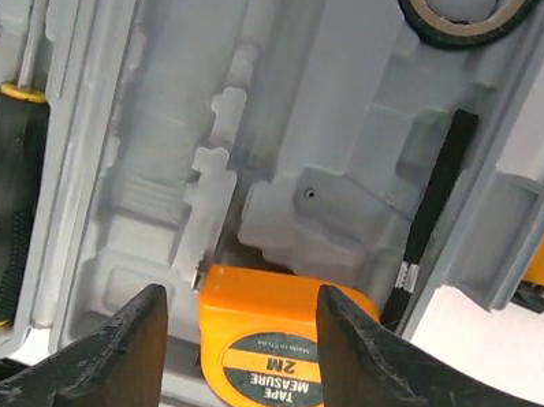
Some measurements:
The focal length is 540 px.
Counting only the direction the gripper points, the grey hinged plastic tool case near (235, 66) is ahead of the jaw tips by 6.9 cm.
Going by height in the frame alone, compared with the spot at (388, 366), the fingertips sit higher.
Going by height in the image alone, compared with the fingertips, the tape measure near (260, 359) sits lower.
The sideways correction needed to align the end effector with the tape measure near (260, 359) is 0.6 cm right.
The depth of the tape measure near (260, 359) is 18.1 cm.
